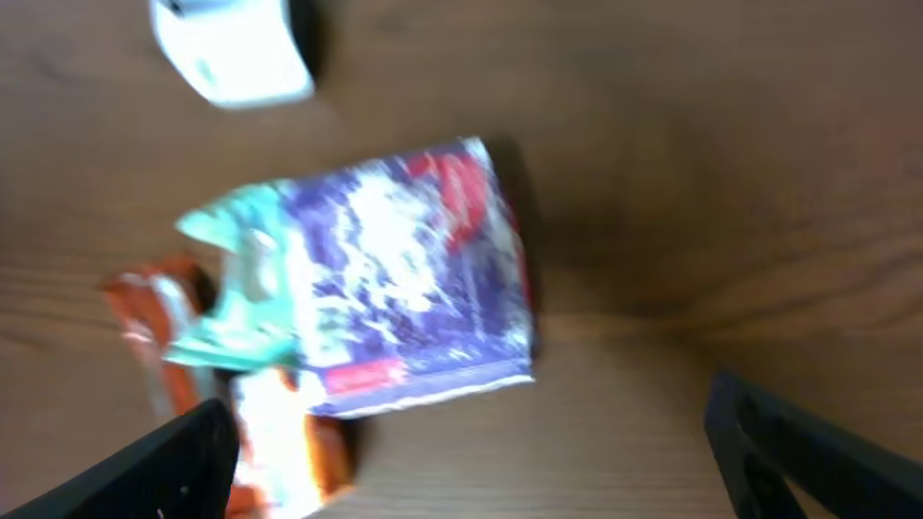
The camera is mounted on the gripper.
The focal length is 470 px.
**Question:** Measure the white barcode scanner at <225, 41> to the purple snack pack at <414, 323>, straight line. Round it.
**Answer:** 22 cm

**Question:** Planning a pinch grasp on the purple snack pack: how wide is it? Round it.
**Answer:** 12 cm

**Question:** Which one is closer to the lens, the white barcode scanner or the purple snack pack, in this image?
**Answer:** the purple snack pack

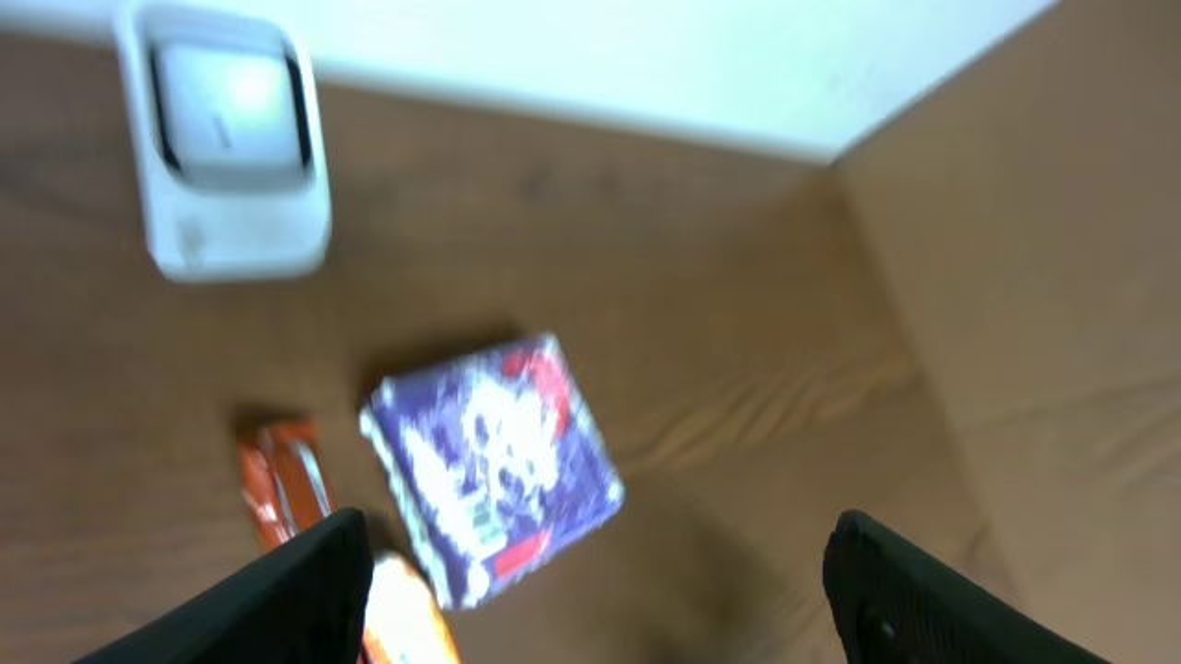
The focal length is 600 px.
**Question:** Planning a pinch grasp on the purple pack: how wide is it? Round it.
**Answer:** 13 cm

